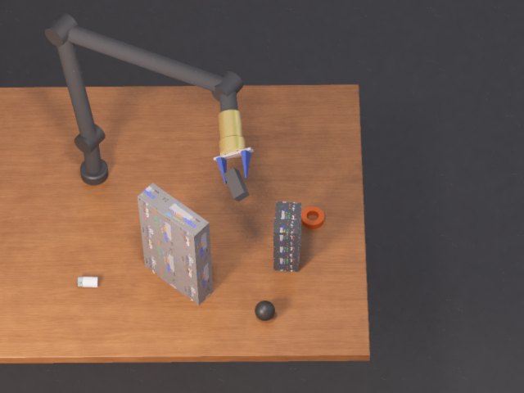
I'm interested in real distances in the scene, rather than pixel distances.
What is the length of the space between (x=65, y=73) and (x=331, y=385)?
146.1cm

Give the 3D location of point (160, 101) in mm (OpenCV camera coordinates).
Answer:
(-279, -259, 5069)

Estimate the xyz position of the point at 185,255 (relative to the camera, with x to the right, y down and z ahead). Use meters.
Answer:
(-0.187, 0.143, 4.528)

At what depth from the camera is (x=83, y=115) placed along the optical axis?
4.696 metres

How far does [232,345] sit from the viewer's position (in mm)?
4599

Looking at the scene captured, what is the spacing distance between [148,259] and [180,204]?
10.78 inches

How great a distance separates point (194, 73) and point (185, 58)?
1781 millimetres

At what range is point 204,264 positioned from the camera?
4559 millimetres

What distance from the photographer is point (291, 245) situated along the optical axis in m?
4.634

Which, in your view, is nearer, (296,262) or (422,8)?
(296,262)

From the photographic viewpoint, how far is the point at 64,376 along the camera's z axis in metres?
5.564

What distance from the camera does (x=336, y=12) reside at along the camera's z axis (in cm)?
642.9

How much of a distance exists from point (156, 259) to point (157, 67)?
1.616ft

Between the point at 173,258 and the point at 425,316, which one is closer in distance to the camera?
the point at 173,258

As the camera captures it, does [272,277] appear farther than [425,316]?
No

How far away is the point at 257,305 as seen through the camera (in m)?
4.616

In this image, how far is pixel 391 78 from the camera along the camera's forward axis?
6248 mm
